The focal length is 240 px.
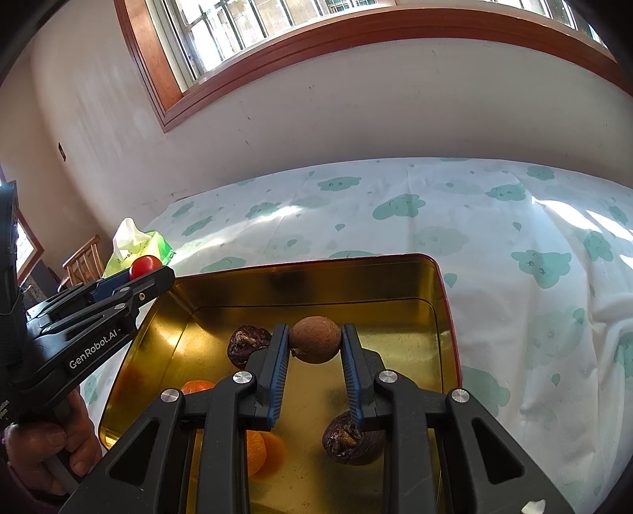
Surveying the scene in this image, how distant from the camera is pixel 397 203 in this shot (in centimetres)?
27.4

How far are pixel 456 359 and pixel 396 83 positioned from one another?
48.4cm

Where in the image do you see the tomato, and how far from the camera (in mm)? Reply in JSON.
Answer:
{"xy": [143, 266], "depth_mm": 152}

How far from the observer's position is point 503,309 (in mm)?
139

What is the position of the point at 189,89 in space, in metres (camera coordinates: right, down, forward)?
(-0.422, -0.605, 0.571)

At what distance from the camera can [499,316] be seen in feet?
0.449

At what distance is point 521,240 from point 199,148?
82.8 cm

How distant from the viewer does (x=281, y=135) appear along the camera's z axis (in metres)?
0.532

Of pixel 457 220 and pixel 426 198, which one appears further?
pixel 426 198

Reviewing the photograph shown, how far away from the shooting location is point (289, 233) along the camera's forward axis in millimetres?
296

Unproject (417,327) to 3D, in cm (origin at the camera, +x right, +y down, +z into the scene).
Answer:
(7.2, 4.2, 15.9)

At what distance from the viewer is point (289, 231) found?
0.297m

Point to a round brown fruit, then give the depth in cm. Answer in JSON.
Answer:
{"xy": [315, 344], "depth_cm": 10.7}

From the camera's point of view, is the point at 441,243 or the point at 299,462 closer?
the point at 299,462

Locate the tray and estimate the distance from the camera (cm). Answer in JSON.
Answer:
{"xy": [396, 277], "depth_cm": 15.8}

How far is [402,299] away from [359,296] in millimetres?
33

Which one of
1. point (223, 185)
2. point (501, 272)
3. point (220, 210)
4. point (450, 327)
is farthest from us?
point (223, 185)

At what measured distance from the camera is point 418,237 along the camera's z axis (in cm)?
22.4

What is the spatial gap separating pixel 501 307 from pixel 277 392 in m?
0.166

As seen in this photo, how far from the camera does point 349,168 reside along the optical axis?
382 millimetres

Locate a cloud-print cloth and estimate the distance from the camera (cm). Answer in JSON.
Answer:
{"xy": [514, 237], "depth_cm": 18.0}
